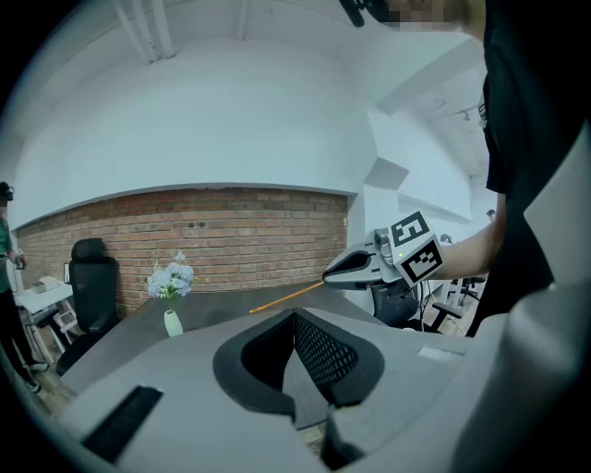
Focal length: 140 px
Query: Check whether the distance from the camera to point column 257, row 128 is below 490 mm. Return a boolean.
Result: false
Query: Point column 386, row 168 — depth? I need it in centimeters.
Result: 82.7 cm
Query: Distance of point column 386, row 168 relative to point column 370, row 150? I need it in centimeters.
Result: 17.5 cm
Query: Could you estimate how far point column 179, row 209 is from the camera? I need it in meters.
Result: 0.724 m
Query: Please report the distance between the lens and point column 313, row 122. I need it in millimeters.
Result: 829 mm
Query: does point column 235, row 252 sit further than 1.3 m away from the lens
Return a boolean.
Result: false
